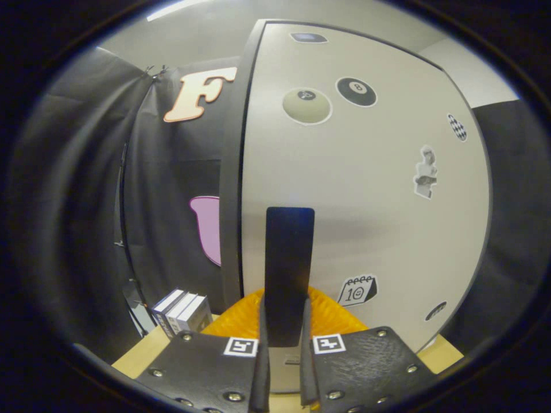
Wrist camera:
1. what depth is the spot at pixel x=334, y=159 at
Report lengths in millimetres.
The depth is 141 millimetres.
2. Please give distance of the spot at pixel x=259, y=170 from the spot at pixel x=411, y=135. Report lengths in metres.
Looks like 0.161 metres.
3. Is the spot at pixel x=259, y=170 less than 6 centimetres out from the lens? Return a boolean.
false
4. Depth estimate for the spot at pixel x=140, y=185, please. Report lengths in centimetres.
Maybe 63.4 centimetres.
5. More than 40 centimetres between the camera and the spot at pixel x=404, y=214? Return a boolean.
false
